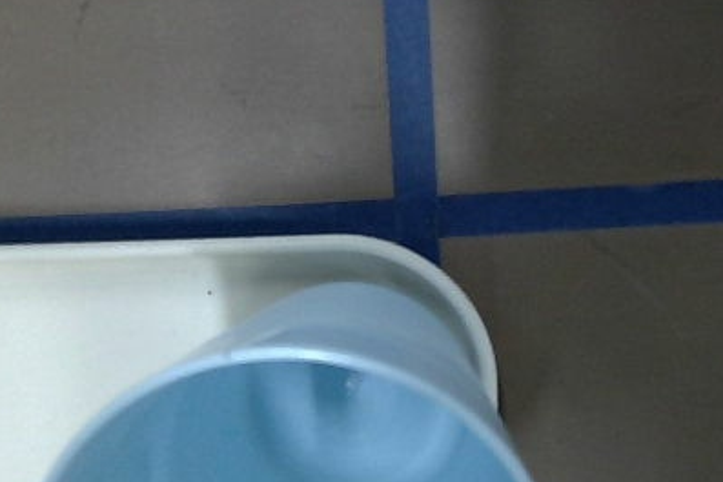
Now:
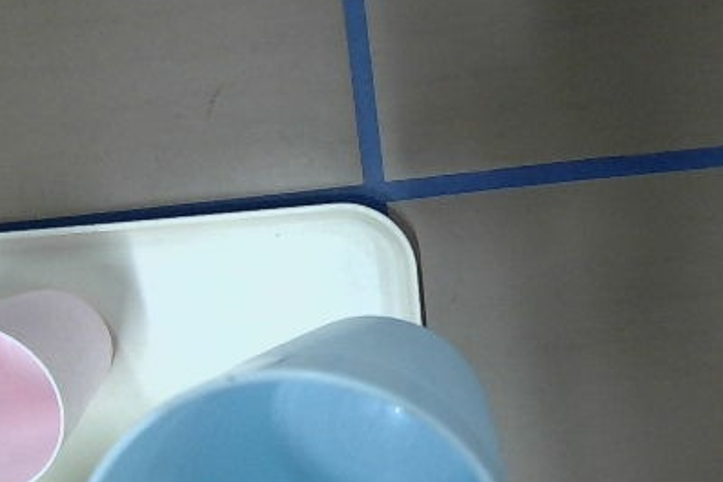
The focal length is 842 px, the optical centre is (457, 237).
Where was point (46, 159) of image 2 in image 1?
out of view
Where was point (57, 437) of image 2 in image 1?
out of view
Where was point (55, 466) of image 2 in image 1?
out of view
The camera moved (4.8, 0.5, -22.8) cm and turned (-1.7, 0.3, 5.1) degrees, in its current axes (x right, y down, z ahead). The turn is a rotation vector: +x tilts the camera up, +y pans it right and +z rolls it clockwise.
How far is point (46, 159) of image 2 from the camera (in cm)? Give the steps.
In image 1: out of view, so can't triangulate
Depth ≈ 41.2 cm
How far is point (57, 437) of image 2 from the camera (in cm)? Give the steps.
In image 1: out of view, so can't triangulate
Depth ≈ 38.7 cm
